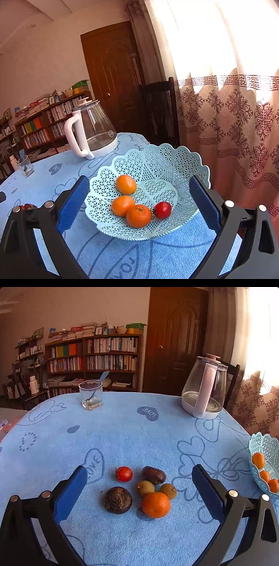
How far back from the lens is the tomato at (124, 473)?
19.7 cm.
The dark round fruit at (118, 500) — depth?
15.7 cm.
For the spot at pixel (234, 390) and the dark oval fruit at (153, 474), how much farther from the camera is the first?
75.3 cm.
